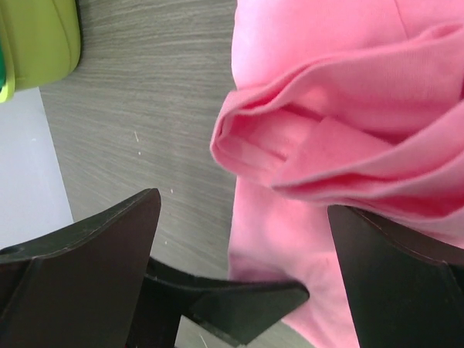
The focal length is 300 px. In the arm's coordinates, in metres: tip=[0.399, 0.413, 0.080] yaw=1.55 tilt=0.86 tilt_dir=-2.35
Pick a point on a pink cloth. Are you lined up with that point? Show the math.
Pink cloth: at (360, 105)
Going straight down, the gripper lands at: (263, 188)
Error right in the picture ~ 0.044 m
Error up in the picture ~ 0.048 m
Picture right, in the arm's axes = (cos(yaw), sin(yaw)) = (cos(1.55), sin(1.55)) = (0.021, 1.000)
Picture up, in the arm's axes = (-sin(yaw), cos(yaw)) = (-1.000, 0.021)
Move = error right * picture right + error up * picture up = 0.044 * (0.021, 1.000) + 0.048 * (-1.000, 0.021) = (-0.047, 0.045) m
Goal = tip + move = (0.399, 0.413) + (-0.047, 0.045) = (0.352, 0.458) m
Length of the move = sqrt((-0.047)**2 + 0.045**2) = 0.065 m
Lined up (within 0.02 m)? 0.065 >= 0.02, so no
